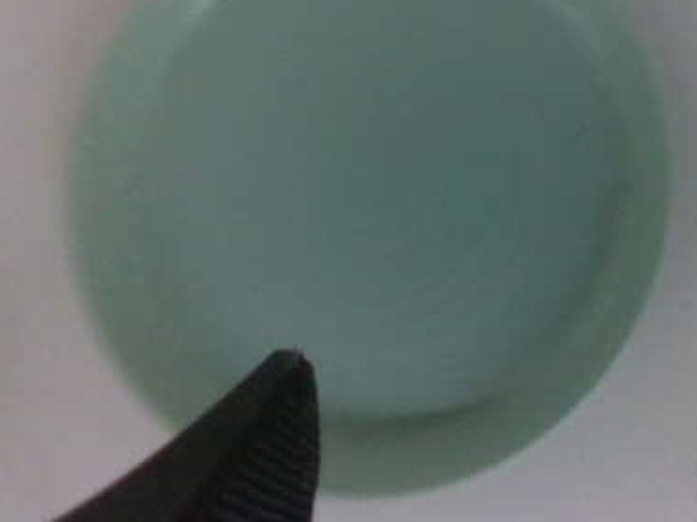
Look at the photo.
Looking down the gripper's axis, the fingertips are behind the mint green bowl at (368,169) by 16.0 cm.
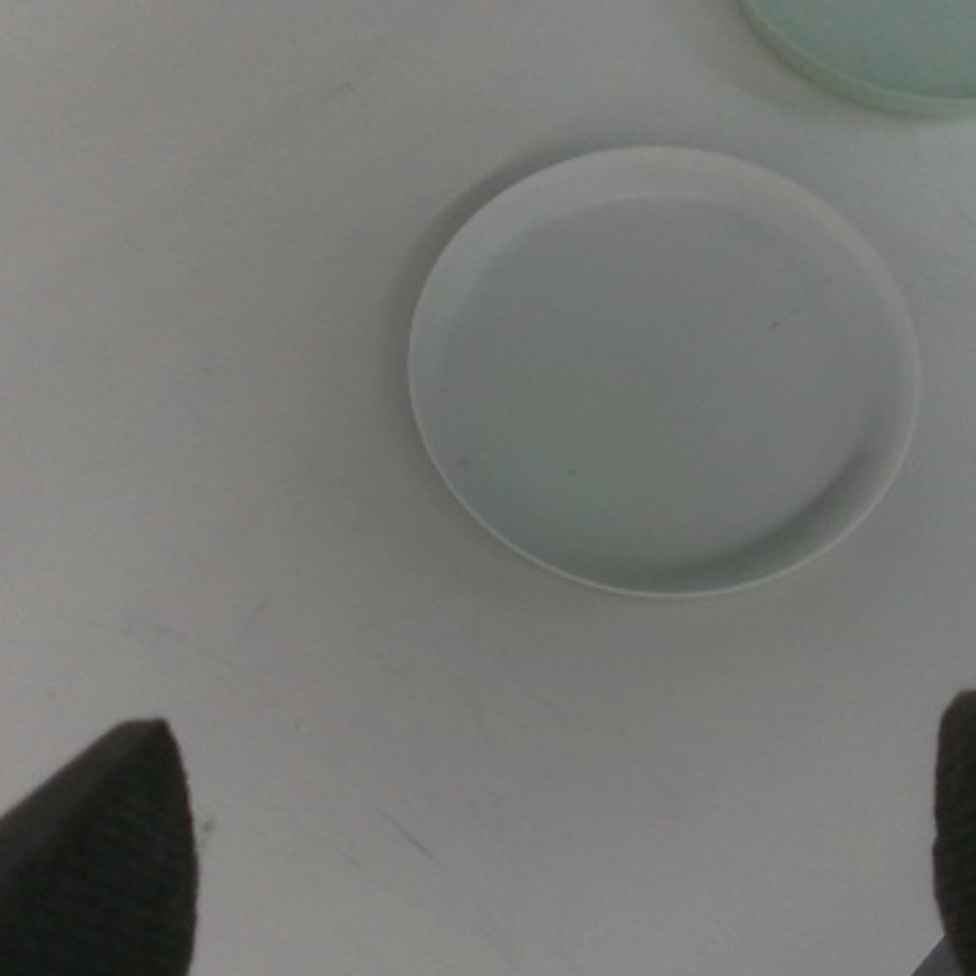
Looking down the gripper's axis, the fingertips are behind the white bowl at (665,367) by 35.6 cm.
